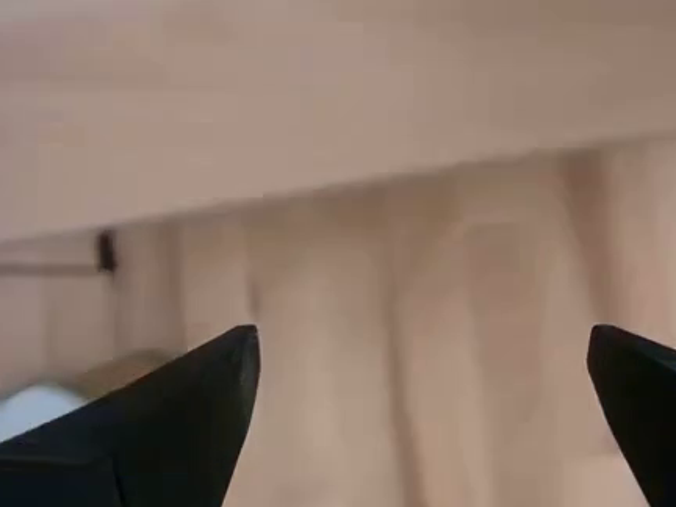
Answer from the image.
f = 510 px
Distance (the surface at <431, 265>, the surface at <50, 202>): 8.1 inches
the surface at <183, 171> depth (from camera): 7.2 inches
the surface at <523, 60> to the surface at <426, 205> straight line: 5.9 inches
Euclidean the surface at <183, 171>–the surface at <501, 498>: 10.5 inches
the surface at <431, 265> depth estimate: 12.4 inches
